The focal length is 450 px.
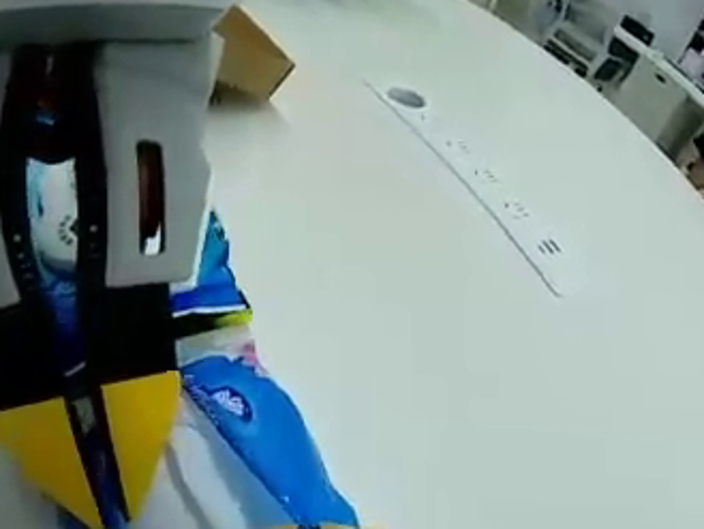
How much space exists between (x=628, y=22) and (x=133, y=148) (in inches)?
218.86

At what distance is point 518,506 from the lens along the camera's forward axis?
7.80 inches

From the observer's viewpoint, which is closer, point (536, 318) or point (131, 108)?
point (131, 108)

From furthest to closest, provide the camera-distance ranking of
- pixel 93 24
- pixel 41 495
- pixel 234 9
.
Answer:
pixel 234 9 > pixel 41 495 > pixel 93 24

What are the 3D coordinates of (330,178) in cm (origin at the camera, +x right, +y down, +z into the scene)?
(-1.5, -6.2, 32.2)

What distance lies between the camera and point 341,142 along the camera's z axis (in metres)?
0.357

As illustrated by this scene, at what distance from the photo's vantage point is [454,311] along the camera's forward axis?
0.887ft

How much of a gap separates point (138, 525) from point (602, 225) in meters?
0.452

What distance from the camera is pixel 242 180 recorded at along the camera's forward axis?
0.978 ft

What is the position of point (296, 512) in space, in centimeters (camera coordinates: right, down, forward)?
(-1.6, 7.6, 12.2)

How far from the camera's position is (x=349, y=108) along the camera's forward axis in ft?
1.319

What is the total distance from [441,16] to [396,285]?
717mm

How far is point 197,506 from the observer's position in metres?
0.115

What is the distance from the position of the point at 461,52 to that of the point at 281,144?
43.2cm

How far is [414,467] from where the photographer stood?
19.9 cm

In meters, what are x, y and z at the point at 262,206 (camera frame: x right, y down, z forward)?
(-0.057, -0.038, 0.286)

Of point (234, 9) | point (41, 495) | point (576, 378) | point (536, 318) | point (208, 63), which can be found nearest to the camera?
point (208, 63)

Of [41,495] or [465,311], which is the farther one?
[465,311]

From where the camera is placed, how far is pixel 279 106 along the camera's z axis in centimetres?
37.5

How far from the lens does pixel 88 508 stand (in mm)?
89

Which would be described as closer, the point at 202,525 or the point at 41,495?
the point at 202,525

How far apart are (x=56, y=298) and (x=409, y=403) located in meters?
0.177

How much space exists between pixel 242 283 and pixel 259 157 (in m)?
0.118
